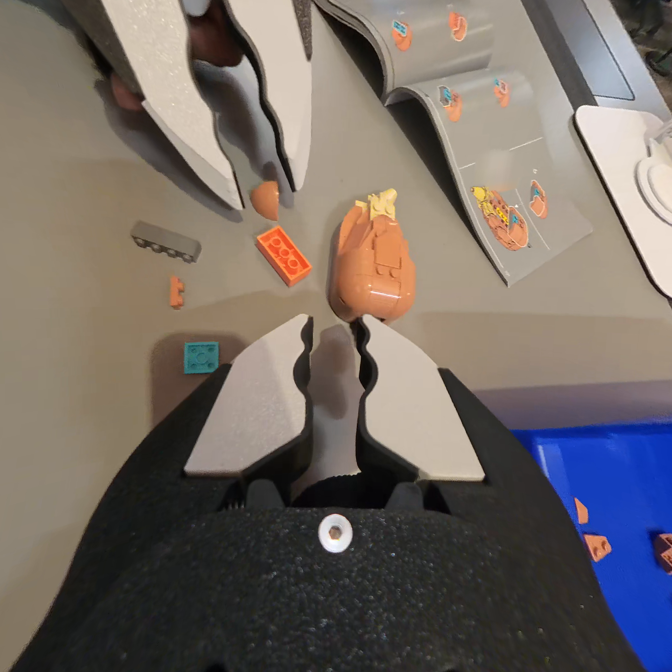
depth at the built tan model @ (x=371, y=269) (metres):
0.151
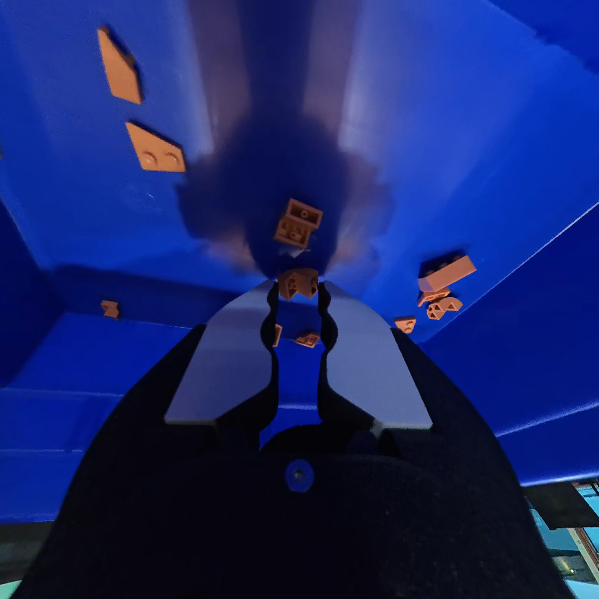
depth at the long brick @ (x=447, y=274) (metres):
0.140
